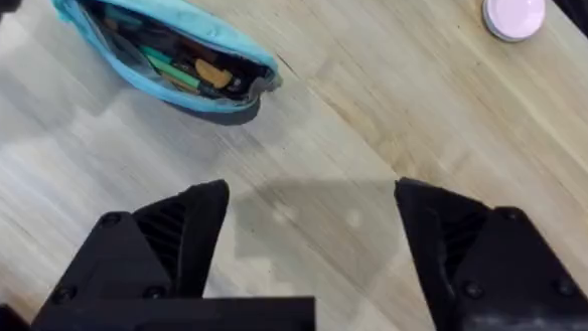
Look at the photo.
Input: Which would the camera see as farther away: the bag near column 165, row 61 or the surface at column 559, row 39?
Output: The surface at column 559, row 39
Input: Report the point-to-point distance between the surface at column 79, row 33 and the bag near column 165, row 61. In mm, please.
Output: Around 115mm
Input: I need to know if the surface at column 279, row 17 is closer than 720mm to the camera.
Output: Yes
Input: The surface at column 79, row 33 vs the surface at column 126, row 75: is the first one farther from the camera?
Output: Yes
